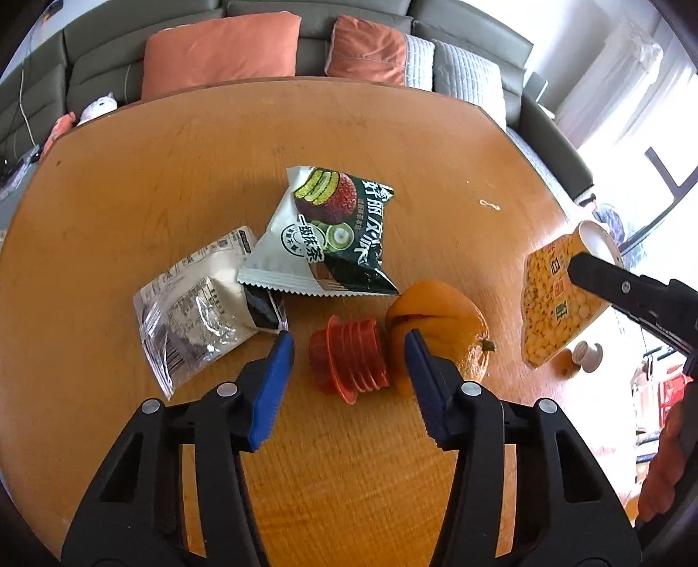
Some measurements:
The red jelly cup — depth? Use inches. roughly 4.6 in
